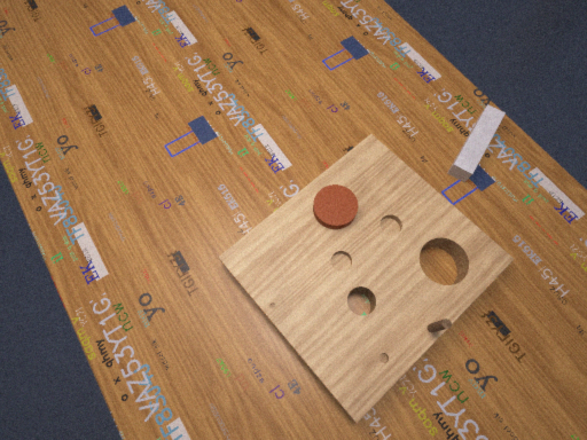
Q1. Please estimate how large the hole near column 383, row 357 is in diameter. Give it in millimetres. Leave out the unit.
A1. 8

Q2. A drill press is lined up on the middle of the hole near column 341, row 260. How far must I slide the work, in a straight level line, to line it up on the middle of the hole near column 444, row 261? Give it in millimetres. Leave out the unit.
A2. 96

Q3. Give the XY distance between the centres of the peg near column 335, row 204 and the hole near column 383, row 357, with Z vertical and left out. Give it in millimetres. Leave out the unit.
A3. 144

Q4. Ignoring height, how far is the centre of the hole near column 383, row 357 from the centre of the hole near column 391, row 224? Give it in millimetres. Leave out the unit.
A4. 124

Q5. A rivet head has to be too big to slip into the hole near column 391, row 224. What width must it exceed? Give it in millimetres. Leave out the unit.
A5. 21

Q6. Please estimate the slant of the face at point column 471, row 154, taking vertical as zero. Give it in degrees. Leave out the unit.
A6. 90

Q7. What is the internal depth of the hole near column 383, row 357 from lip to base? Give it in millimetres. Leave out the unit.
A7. 7

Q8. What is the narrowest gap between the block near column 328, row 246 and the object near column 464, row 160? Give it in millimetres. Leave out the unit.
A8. 43

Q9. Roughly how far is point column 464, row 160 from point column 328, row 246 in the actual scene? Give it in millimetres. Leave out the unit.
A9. 180

